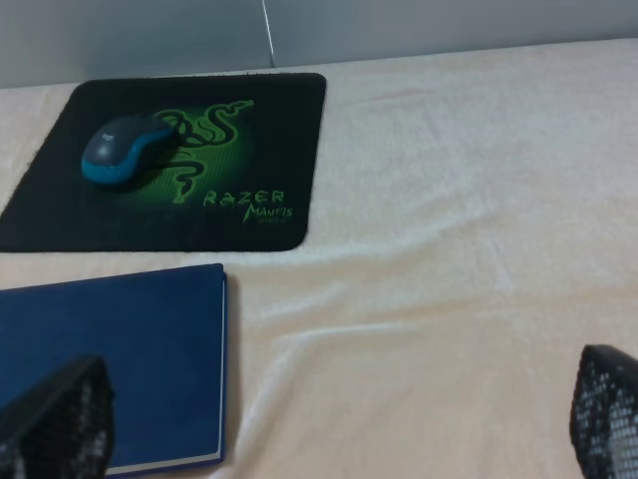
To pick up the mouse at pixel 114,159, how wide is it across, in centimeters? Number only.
5.5
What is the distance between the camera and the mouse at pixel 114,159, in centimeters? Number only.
54.6
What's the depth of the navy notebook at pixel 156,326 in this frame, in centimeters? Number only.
43.1
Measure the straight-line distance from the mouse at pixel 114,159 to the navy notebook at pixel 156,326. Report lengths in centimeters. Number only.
19.1
